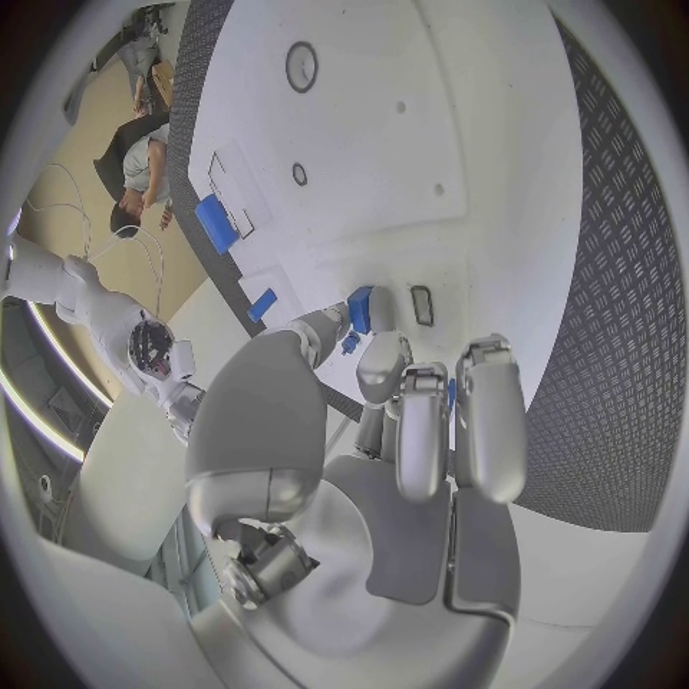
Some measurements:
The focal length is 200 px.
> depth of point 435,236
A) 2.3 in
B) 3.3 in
B
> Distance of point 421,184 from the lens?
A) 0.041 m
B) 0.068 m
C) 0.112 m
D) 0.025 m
B
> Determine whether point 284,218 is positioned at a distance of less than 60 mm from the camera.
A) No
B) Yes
A
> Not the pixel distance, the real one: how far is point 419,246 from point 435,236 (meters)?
0.010 m
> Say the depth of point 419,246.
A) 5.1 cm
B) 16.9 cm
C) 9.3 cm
C
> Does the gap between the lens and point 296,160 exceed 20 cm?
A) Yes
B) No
B
